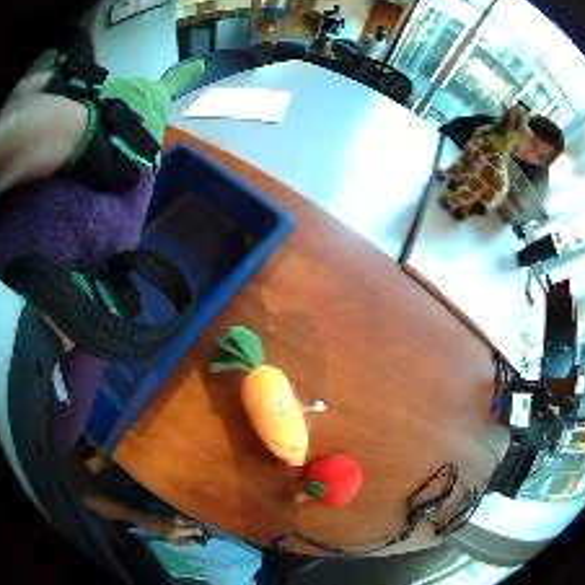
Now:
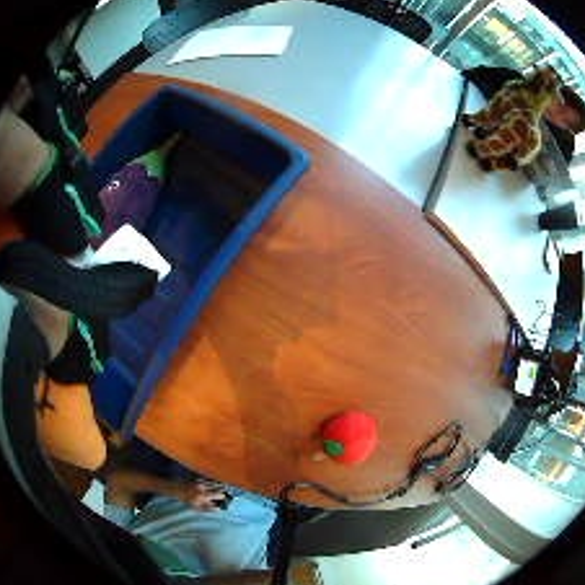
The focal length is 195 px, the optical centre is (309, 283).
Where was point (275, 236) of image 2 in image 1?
[263, 286]
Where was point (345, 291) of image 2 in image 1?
[327, 337]
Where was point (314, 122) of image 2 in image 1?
[303, 187]
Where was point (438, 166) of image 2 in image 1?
[413, 221]
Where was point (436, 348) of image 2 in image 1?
[420, 390]
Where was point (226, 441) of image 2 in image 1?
[208, 480]
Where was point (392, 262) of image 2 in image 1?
[370, 310]
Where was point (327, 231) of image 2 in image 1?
[310, 283]
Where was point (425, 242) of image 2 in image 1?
[402, 290]
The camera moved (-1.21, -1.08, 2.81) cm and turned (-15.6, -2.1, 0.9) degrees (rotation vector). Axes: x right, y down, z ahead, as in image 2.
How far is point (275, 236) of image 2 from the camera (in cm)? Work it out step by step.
Same point in image 1: (263, 286)
Lens distortion: small
Corrected for the turn = (263, 286) rotated by (15.6, 2.1, -0.9) degrees = (269, 233)
Parallax in x = 269 - 275 = -6 px, too small to triangulate
Estimated depth ≈ 25.0 cm
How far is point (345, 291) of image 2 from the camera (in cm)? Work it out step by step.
Same point in image 1: (327, 337)
Lens distortion: small
Corrected for the turn = (327, 337) rotated by (15.6, 2.1, -0.9) degrees = (334, 282)
Parallax in x = 334 - 345 = -11 px
Pixels from centre = 334 - 309 = 25 px
Depth = (focal length * move right - pixels from centre * move ahead) / parallax = (195 * (-1.21) - 25 * 2.81) / (-11) = (-235.95 - 70.25) / (-11) = -306.2 / (-11) = 27.8 cm
